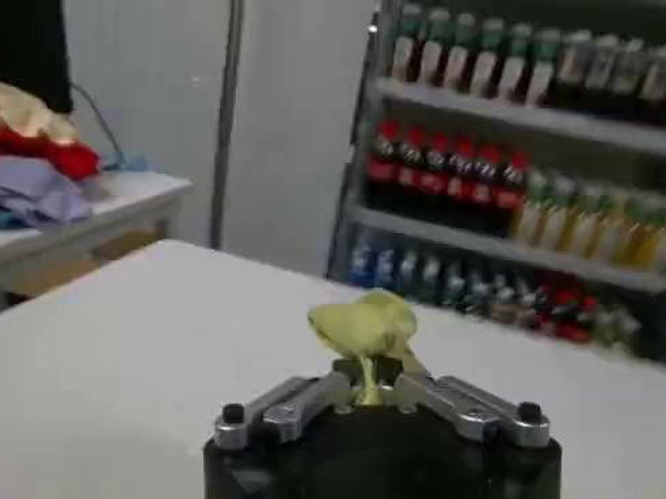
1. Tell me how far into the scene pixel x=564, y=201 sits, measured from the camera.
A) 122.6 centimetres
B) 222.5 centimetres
A)
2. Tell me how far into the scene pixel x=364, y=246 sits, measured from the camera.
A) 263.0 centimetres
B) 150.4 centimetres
B)
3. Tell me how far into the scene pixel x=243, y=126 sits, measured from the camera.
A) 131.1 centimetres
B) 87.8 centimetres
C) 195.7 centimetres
C)
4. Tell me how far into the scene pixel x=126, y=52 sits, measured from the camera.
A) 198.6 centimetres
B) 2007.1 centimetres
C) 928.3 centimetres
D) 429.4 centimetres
A)
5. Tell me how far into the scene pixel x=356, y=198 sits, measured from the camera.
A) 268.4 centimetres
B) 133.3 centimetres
B)
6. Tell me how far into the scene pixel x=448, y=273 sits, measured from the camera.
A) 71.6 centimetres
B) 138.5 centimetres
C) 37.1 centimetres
B)
